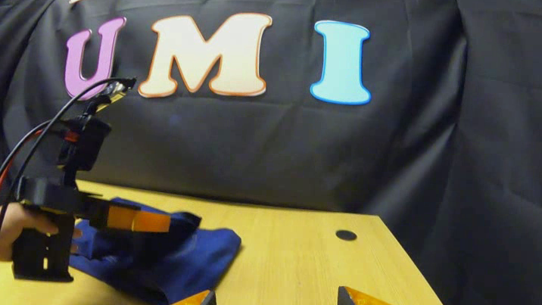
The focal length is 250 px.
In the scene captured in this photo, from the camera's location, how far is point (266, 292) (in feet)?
1.137

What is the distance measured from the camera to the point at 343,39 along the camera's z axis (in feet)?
2.045

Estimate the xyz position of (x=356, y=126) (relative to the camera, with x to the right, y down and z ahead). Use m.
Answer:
(0.246, -0.091, 0.670)

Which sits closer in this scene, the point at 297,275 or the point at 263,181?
the point at 297,275

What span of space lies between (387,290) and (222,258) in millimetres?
332

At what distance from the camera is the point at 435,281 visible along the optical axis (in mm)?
640

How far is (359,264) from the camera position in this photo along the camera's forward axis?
0.445 m

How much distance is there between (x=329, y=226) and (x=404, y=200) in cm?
32.0

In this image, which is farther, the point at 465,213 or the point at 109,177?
the point at 109,177

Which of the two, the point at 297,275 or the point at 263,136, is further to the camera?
the point at 263,136

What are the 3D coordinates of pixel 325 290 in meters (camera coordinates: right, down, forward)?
(0.098, 0.275, 0.359)

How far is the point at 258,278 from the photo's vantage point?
386 millimetres

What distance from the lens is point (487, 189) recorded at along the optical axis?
52.7cm

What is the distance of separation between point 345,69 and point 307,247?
1.820 feet

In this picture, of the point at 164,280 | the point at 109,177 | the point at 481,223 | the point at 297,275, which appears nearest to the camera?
the point at 164,280

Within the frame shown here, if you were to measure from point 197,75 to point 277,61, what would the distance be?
0.750 ft

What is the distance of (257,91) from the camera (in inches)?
25.85

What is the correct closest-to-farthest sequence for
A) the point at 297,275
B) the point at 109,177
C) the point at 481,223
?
the point at 297,275
the point at 481,223
the point at 109,177

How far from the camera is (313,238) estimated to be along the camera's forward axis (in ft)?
1.824

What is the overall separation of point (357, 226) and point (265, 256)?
32.2 cm

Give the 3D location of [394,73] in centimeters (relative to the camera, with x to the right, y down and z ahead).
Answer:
(36.7, -28.8, 63.7)

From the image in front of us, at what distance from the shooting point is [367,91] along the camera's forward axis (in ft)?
2.133

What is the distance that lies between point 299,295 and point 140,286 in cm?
27.2
